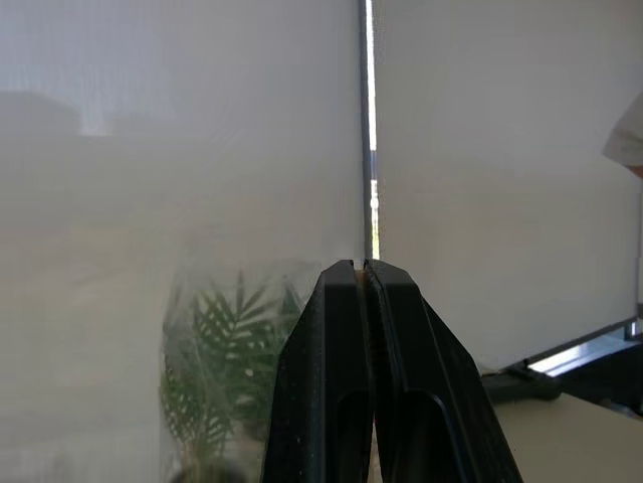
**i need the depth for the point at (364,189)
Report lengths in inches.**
24.8 in

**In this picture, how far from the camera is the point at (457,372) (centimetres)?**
6.3 cm

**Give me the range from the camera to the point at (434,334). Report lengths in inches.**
2.7 in

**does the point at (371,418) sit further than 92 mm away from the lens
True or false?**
False

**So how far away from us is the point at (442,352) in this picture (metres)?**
0.066 m

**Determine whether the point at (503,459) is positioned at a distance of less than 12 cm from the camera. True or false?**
True

